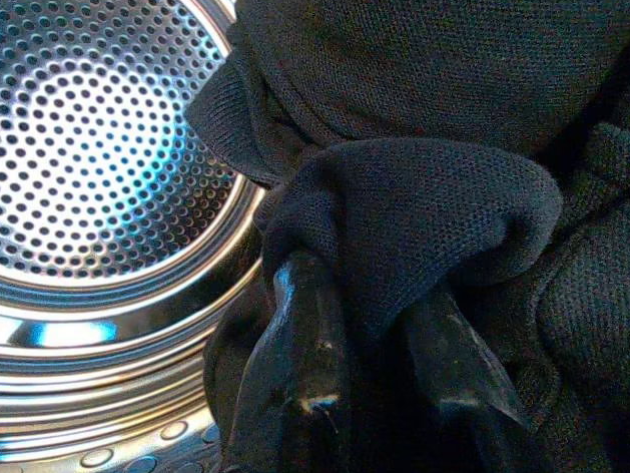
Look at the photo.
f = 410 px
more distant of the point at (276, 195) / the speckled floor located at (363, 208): not in the image
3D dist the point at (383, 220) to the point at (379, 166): 1 cm
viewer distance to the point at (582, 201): 7 cm
